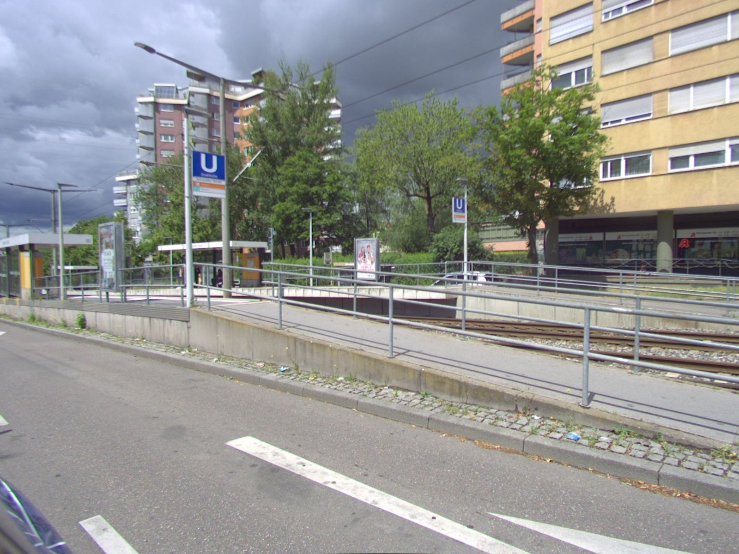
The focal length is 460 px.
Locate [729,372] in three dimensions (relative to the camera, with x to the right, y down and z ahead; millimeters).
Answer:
(5469, 1404, 6825)

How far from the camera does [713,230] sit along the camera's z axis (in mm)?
24039

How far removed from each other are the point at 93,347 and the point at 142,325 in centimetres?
140

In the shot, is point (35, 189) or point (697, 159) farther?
point (35, 189)

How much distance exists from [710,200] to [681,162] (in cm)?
234

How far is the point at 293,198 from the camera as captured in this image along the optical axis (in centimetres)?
4964

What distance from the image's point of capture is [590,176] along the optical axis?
21.4 m

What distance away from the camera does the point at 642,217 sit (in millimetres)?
26464

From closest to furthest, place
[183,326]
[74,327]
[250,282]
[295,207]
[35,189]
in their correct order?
[183,326], [74,327], [250,282], [35,189], [295,207]

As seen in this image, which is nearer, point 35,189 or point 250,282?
point 250,282

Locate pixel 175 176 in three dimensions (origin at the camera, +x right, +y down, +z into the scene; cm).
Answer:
(-2674, -1357, 6454)

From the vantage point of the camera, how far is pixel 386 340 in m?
6.72

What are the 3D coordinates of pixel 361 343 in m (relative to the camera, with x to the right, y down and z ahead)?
(-0.11, 0.92, 6.57)

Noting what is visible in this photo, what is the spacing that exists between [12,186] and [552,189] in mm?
41296

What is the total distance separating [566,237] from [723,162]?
9.61 meters

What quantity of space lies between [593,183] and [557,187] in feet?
6.10

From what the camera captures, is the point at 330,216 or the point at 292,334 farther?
the point at 330,216

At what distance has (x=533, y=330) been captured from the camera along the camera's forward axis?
1253cm

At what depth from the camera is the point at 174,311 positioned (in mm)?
9799

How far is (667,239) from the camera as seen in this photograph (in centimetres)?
2311

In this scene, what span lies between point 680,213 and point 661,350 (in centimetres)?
2068

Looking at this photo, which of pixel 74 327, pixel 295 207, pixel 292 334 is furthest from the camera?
pixel 295 207

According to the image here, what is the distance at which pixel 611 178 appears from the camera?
24241 mm
